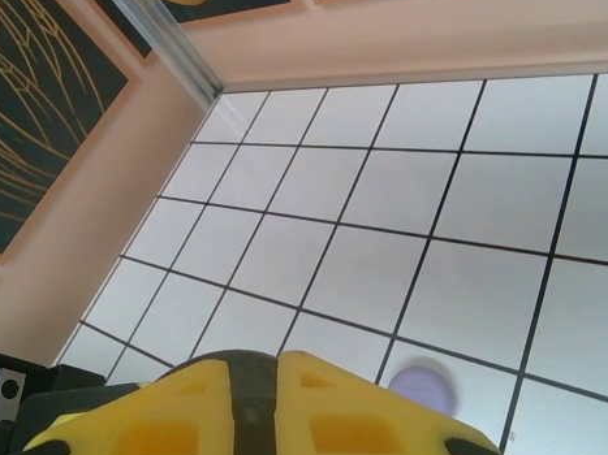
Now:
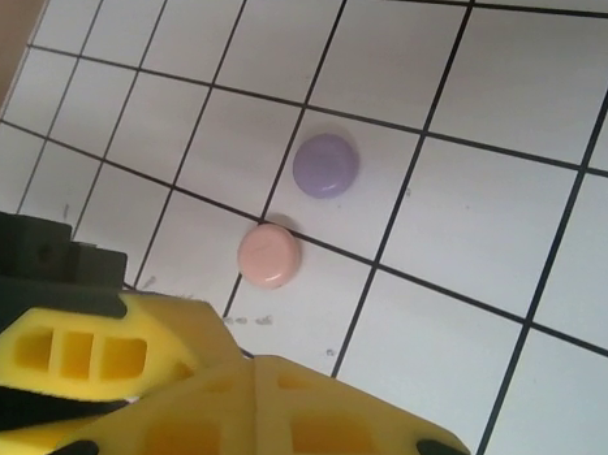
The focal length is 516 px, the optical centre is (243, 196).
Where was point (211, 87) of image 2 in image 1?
[298, 311]
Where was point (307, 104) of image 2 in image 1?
[396, 335]
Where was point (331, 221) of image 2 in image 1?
out of view
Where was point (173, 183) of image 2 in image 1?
hidden
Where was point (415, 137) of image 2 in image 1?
[513, 377]
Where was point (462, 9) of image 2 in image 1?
[543, 259]
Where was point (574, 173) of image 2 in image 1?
out of view
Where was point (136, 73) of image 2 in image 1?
[223, 290]
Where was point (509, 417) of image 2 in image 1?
out of view
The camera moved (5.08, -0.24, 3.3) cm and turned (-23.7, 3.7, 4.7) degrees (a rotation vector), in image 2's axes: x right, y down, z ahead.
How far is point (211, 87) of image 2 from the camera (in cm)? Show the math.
Match in image 1: (298, 311)
Lens distortion: small
Corrected for the turn = (298, 311) rotated by (23.7, -3.7, -4.7) degrees = (264, 91)
Disparity in x = 264 - 211 = 53 px
Pixels from centre = 264 - 243 = 21 px
Depth = (focal length × move right - pixels from centre × move ahead) / disparity = (516 × 5.08 - 21 × 3.3) / 53 = (2621.28 - 69.3) / 53 = 2551.98 / 53 = 48.2 cm
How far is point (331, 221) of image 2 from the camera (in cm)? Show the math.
Match in image 1: out of view, so can't triangulate
Depth ≈ 38.7 cm
